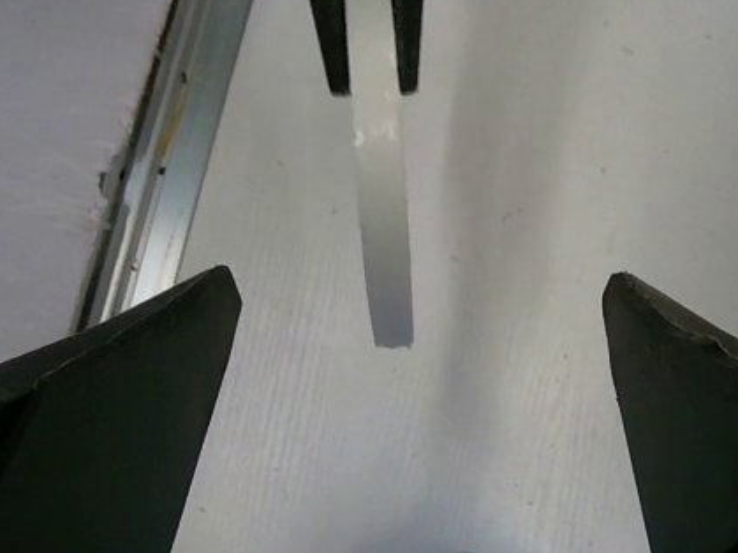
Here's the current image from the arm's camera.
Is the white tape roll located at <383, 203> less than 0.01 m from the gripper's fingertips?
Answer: no
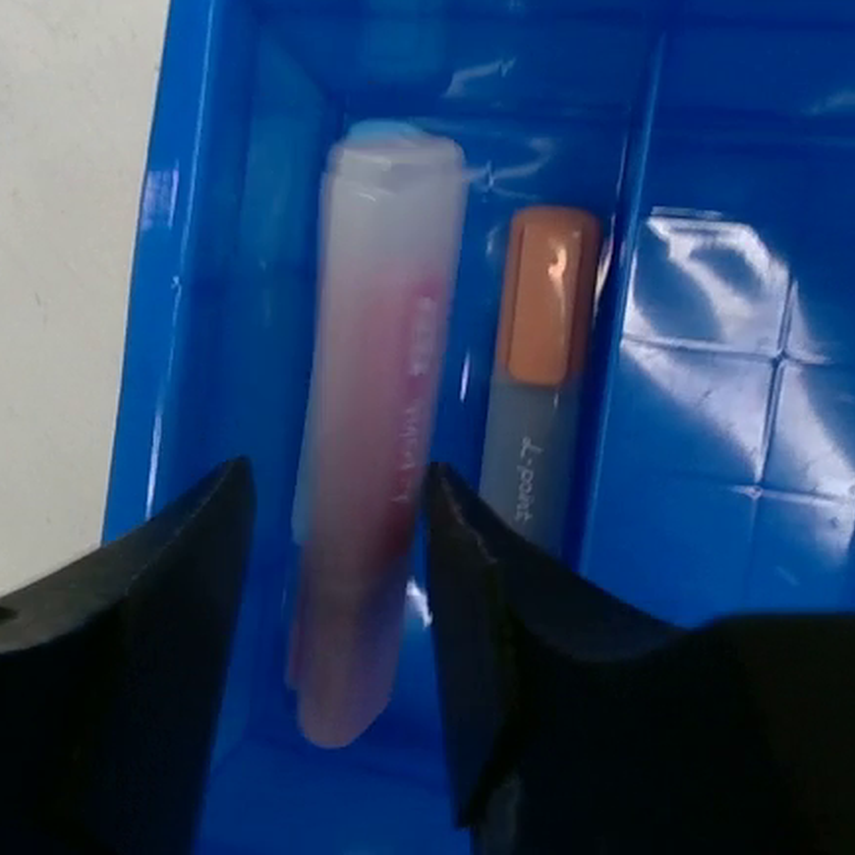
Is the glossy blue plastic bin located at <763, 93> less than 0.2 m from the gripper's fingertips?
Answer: yes
